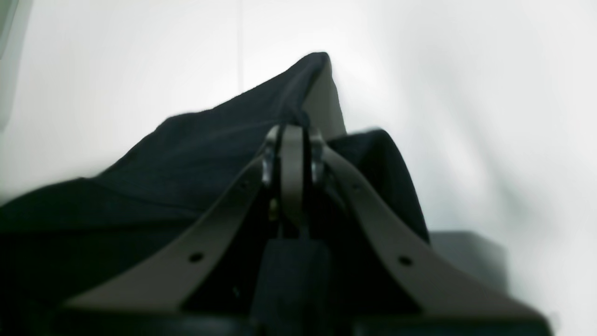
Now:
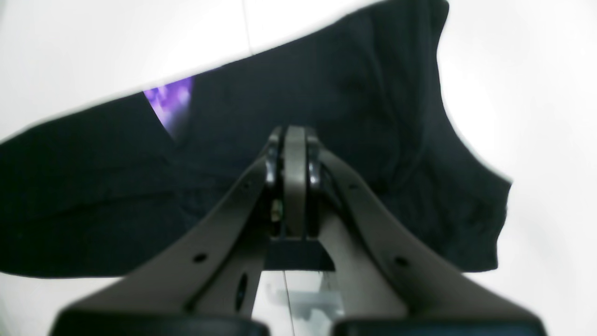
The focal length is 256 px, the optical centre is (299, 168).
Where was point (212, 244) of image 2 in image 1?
on the gripper
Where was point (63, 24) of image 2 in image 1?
[79, 55]
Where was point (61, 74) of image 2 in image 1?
[72, 104]
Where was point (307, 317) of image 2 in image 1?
out of view
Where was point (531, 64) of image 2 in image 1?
[564, 161]
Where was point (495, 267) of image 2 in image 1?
out of view
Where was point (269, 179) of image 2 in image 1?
on the gripper
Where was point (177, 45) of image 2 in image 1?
[170, 87]
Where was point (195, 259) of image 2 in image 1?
on the gripper
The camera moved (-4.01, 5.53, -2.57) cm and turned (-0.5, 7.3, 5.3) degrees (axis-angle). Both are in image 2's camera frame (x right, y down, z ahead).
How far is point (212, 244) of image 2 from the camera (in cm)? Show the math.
Match in image 1: it moves with the camera, so can't triangulate
Depth by eye ≈ 6.1 cm
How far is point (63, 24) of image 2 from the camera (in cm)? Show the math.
Match in image 1: (79, 55)
Lens distortion: small
With the camera's turn undone = (79, 55) rotated by (0.5, -7.3, -5.3) degrees = (2, 62)
Disparity in x = 2 - 63 = -61 px
Pixels from centre = 2 - 299 = -297 px
Depth = (focal length · move right - pixels from centre · move ahead) / disparity = (256 · (-4.01) - (-297) · (-2.57)) / (-61) = (-1026.56 - 763.29) / (-61) = -1789.85 / (-61) = 29.3 cm
